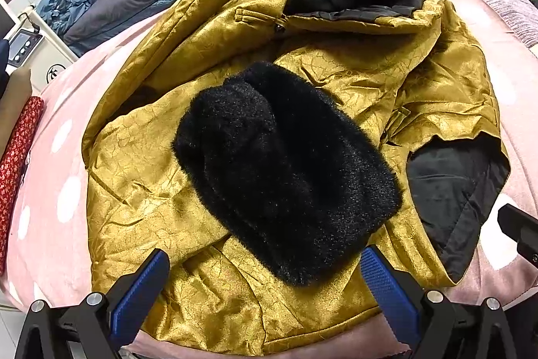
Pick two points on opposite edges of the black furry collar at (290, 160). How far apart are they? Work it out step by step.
Actual span: about 12.4 cm
Edge pixels: (225, 226), (340, 111)
Apparent span = sqrt((340 - 225)^2 + (226 - 111)^2) = 163 px
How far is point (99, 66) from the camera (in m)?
0.387
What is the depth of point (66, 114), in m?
0.348
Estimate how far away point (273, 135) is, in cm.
17.8
